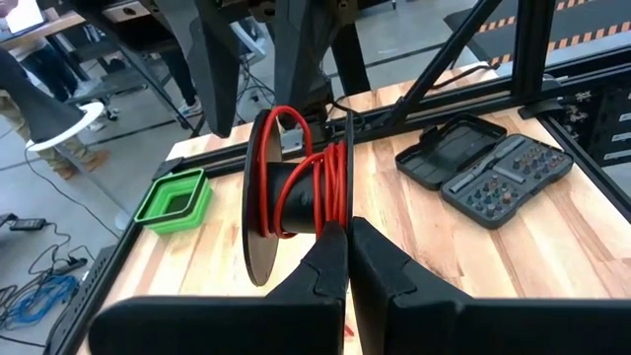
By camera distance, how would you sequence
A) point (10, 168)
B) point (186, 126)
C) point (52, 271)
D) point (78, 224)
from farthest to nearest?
1. point (10, 168)
2. point (186, 126)
3. point (78, 224)
4. point (52, 271)

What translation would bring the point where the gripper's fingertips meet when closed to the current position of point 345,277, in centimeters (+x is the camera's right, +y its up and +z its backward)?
(-0.4, -0.1, 4.2)

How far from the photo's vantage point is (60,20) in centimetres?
224.8

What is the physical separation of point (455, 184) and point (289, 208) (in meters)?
0.38

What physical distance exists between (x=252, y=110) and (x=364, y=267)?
2375 mm

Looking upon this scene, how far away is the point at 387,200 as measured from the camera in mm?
484

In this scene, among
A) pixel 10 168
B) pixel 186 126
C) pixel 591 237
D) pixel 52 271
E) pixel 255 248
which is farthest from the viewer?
pixel 10 168

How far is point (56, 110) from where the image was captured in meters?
1.54

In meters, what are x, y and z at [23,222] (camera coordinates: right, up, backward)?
(-2.043, -0.290, -2.188)

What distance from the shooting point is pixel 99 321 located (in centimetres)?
3.4

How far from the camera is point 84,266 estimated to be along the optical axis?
1.74 metres

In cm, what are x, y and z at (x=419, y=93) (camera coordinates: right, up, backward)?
(17.0, 14.6, -53.4)

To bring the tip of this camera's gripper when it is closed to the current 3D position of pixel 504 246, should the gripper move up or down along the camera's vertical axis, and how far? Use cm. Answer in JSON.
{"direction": "down", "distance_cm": 5.9}

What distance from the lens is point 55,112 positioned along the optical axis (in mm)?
1529

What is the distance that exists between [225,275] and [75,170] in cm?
288.3

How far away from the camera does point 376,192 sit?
50.3 cm

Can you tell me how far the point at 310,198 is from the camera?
0.382 ft

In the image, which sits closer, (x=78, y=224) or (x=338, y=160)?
(x=338, y=160)

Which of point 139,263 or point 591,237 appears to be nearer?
point 591,237

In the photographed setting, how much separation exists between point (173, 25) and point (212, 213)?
1.583 feet

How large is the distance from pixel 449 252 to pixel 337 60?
72.9cm

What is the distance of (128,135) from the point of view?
2.90 m

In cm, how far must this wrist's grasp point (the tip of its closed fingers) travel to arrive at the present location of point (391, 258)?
3.5

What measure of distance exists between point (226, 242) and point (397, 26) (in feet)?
9.66

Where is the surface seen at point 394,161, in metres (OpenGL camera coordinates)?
(0.129, 0.033, -0.540)

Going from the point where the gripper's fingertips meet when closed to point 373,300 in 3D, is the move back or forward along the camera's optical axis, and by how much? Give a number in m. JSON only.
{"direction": "back", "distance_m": 0.038}

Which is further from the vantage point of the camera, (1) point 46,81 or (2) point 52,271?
(1) point 46,81
